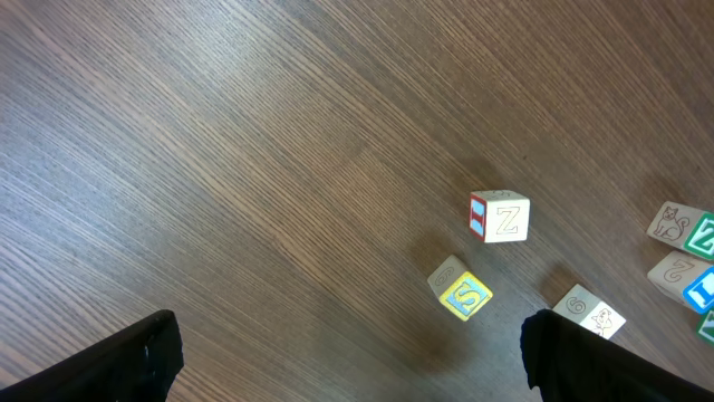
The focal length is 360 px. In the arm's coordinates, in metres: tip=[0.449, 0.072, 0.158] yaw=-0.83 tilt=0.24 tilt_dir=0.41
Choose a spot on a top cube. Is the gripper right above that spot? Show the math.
Top cube: pixel (683, 223)
Spot straight below the gripper: (338, 195)
Error right in the image: about 0.254 m
Error up in the image: about -0.018 m
Image right, in the arm's axes = (cos(yaw), sin(yaw)) = (cos(-0.83), sin(-0.83)) = (0.675, -0.738)
Image up, in the arm's axes = (-sin(yaw), cos(yaw)) = (0.738, 0.675)
Move = error right * image right + error up * image up = 0.254 * (0.675, -0.738) + (-0.018) * (0.738, 0.675) = (0.158, -0.200) m
Target = tip + move = (0.449, 0.072) + (0.158, -0.200) = (0.607, -0.128) m
Length of the move = sqrt(0.158^2 + (-0.200)^2) = 0.255 m
Lined up (within 0.02 m)? 0.255 >= 0.02, so no
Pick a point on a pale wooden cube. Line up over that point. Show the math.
Pale wooden cube: pixel (499, 217)
Spot straight below the gripper: (338, 195)
Error right in the image: about 0.107 m
Error up in the image: about -0.009 m
Image right, in the arm's axes = (cos(yaw), sin(yaw)) = (cos(-0.83), sin(-0.83)) = (0.675, -0.738)
Image up, in the arm's axes = (-sin(yaw), cos(yaw)) = (0.738, 0.675)
Move = error right * image right + error up * image up = 0.107 * (0.675, -0.738) + (-0.009) * (0.738, 0.675) = (0.066, -0.085) m
Target = tip + move = (0.449, 0.072) + (0.066, -0.085) = (0.515, -0.013) m
Length of the move = sqrt(0.066^2 + (-0.085)^2) = 0.108 m
Lined up before moving (within 0.02 m)? 0.108 >= 0.02, so no
